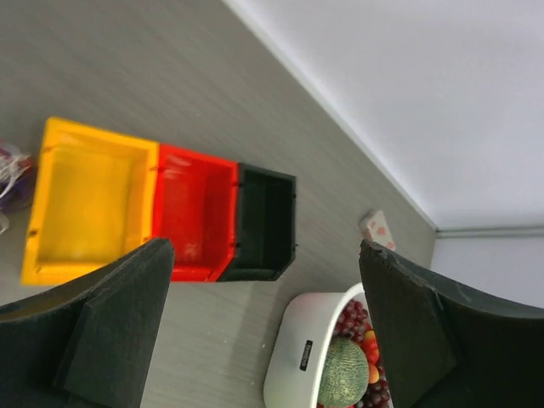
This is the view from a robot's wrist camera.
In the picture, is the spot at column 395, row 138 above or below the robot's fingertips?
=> above
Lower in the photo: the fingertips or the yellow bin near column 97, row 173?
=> the fingertips
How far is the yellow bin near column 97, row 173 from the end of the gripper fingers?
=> approximately 37.9 centimetres
